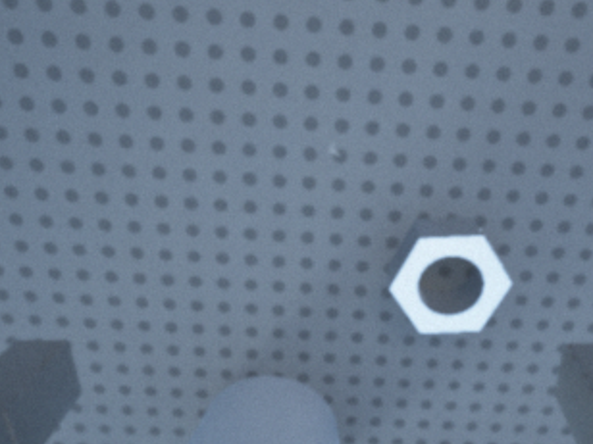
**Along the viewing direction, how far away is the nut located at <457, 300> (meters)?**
roughly 0.211 m

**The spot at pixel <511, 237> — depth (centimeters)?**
roughly 21.0 cm

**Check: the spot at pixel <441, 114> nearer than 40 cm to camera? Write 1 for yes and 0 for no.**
1

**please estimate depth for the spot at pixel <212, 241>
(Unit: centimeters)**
roughly 22.5 cm

